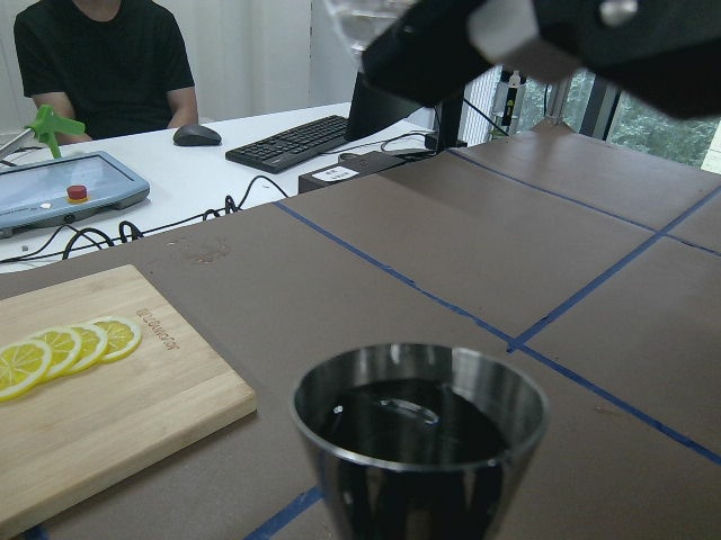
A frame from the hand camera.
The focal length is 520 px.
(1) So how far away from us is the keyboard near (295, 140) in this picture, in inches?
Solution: about 49.2 in
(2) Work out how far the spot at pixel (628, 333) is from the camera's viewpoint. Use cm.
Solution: about 53.6 cm
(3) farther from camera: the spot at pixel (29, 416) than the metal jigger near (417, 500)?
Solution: yes
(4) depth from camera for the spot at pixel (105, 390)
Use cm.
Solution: about 38.7 cm
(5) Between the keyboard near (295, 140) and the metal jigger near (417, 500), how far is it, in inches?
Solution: about 48.4 in
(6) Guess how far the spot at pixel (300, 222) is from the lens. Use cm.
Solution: about 69.3 cm
